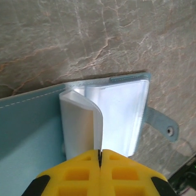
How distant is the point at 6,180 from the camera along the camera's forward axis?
0.369ft

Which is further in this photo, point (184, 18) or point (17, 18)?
point (184, 18)

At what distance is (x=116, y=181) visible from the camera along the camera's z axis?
6.0cm

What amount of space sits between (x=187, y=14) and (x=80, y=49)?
145 millimetres

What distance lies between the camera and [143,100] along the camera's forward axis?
17.2cm

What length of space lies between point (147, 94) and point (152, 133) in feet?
0.241

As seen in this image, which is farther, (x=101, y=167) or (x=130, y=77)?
(x=130, y=77)

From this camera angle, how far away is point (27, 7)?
87 millimetres

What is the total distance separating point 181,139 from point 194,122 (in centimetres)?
4.9

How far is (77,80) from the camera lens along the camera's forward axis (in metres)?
0.122

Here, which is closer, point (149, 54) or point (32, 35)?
point (32, 35)

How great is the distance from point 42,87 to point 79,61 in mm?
33

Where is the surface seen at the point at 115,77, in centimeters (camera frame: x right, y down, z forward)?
(1.5, -1.9, 14.4)

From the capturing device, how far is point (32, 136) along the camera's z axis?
0.112m

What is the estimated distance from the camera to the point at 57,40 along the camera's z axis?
0.103 meters

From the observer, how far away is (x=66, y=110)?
0.111 metres

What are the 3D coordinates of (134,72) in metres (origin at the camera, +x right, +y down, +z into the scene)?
(0.037, -0.025, 0.160)

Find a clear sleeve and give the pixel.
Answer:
[83,118]
